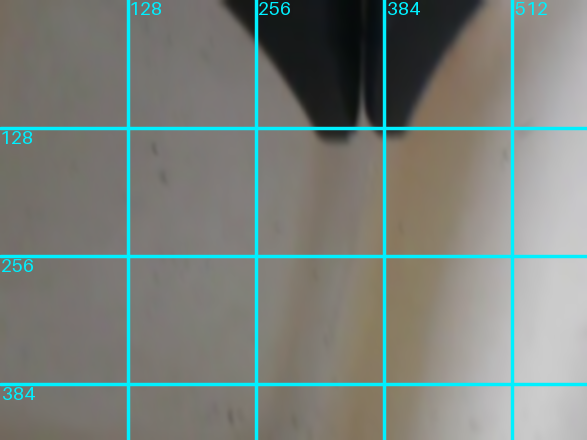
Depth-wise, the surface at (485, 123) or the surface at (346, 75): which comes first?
the surface at (346, 75)

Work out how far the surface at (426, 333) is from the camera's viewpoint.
approx. 25.7 cm

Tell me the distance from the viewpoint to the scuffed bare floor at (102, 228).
approx. 26.9 cm

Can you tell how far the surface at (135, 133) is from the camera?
approx. 27.4 cm

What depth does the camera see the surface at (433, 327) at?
approx. 25.3 cm

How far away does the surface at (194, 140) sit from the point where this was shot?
approx. 27.9 cm

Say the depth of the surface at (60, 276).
approx. 26.5 cm

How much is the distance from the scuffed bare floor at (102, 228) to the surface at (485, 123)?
approx. 12.3 cm

